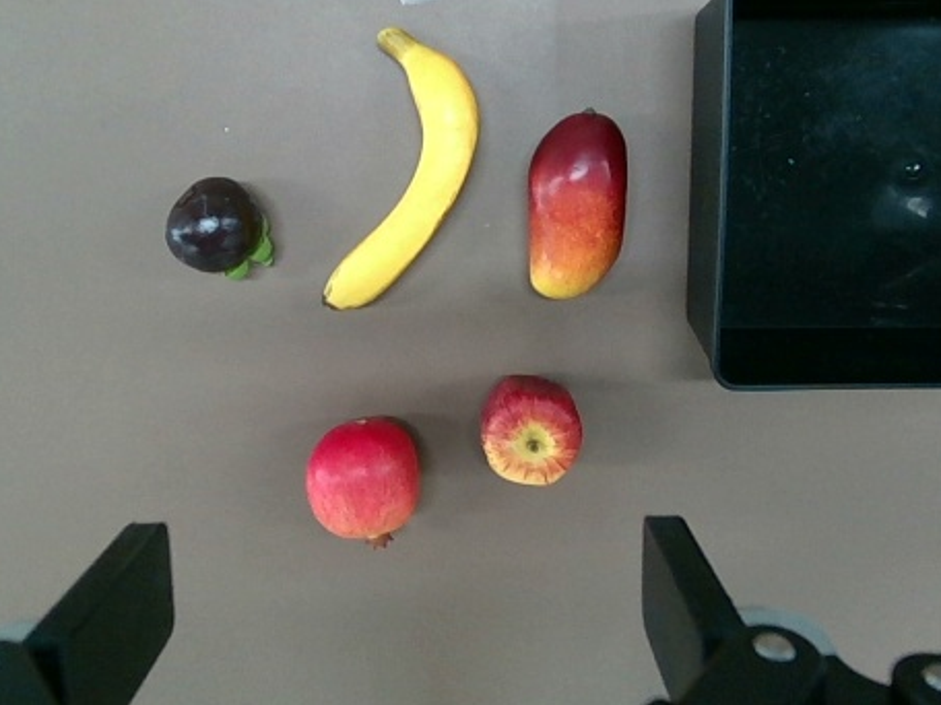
Operator: Teleop here, how wide is the apple at (531, 431) so I can set the jaws?
Robot: 6.4 cm
Operator: depth from camera for the apple at (531, 431)
Robot: 51.3 cm
Operator: camera to the yellow banana distance pls
Robot: 52.1 cm
